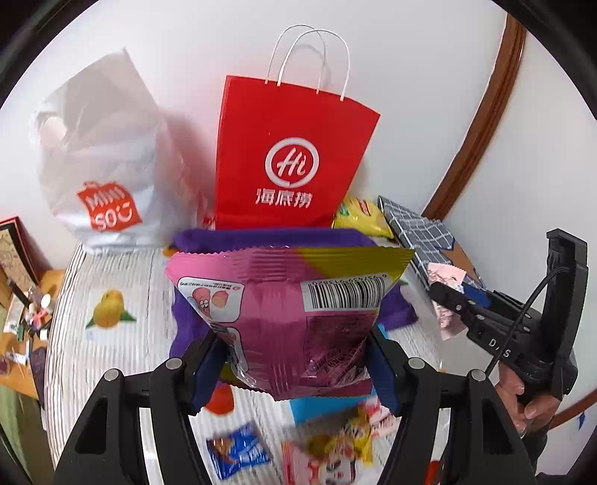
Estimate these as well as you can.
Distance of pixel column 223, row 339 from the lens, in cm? About 8.6cm
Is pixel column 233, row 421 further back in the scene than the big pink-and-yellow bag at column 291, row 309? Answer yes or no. Yes
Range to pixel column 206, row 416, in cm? About 20.2cm
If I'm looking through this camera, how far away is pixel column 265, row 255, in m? About 0.087m
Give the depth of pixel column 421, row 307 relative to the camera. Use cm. About 40.4cm
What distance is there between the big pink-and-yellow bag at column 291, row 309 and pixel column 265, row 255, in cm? About 2.3cm
